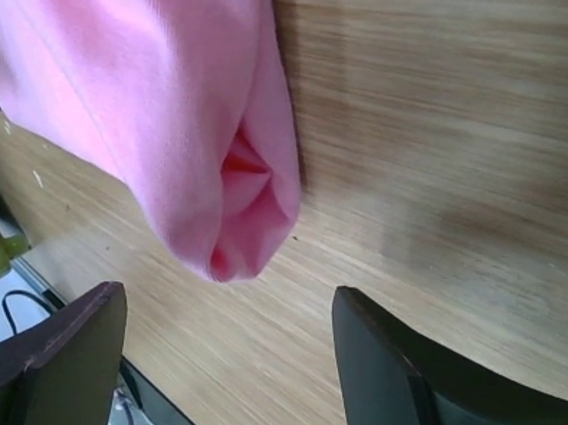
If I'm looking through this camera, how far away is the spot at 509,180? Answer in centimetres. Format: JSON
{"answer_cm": 11.6}

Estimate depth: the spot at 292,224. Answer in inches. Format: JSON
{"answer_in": 6.4}

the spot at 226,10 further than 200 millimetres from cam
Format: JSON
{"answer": false}

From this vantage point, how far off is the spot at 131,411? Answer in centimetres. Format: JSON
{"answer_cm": 62.5}

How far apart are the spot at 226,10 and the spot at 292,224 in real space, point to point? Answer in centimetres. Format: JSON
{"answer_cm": 6.3}

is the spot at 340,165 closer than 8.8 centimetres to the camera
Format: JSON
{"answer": false}

